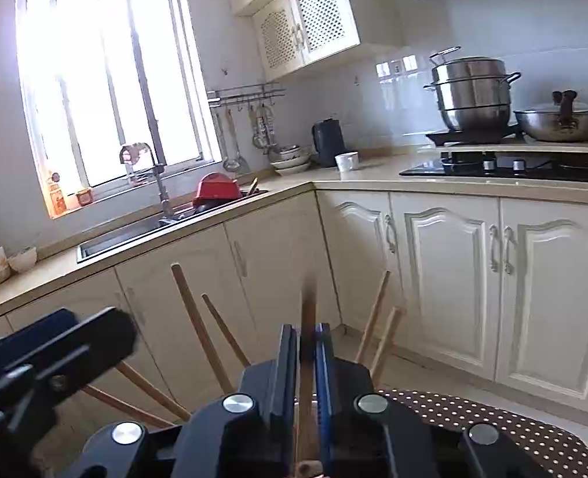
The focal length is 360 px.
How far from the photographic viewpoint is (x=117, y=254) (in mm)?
1070

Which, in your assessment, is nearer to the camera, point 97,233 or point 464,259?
point 464,259

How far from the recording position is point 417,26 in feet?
4.553

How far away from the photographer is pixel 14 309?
0.871 meters

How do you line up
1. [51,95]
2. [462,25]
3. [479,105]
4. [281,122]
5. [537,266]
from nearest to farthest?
[537,266] → [479,105] → [462,25] → [51,95] → [281,122]

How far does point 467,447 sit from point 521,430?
31.7cm

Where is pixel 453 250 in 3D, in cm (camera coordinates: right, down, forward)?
(50.0, 3.5, 104.1)

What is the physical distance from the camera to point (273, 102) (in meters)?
1.977

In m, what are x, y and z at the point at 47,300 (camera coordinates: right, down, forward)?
(-0.794, 0.192, 0.937)

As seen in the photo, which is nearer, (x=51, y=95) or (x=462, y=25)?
(x=462, y=25)

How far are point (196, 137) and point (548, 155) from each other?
168.4 centimetres

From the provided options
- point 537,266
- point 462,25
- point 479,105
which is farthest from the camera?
point 462,25

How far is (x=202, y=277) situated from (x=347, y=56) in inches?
47.81

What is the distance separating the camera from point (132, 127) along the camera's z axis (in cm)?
165.3

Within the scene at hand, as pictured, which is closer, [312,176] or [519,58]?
[519,58]

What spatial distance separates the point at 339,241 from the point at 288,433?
1.440 meters

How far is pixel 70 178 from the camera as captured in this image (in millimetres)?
1489

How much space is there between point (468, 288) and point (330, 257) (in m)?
0.684

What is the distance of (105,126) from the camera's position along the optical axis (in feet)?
5.120

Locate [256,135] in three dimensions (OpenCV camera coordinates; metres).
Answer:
(-0.213, -0.584, 1.948)

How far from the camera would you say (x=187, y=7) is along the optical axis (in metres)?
1.600

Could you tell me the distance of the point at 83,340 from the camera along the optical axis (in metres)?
0.096

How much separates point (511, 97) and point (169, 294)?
1.521 meters
